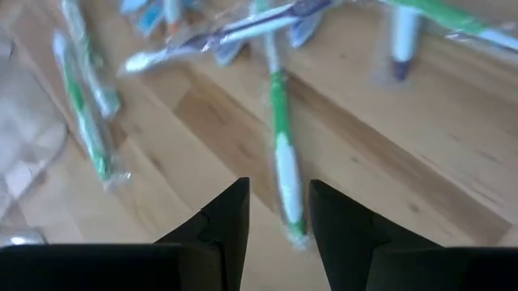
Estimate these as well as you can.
<question>If I wanted my jaws lined up with the toothbrush @ <286, 166>, how far would I slide sideways? No need to be exact.</question>
<answer>Should be 7 millimetres right.</answer>
<question>What is the depth gap between the gripper fingertips and the toothbrush @ <286, 166>, along the approach direction only? No need to be exact.</question>
<answer>Approximately 67 millimetres.</answer>
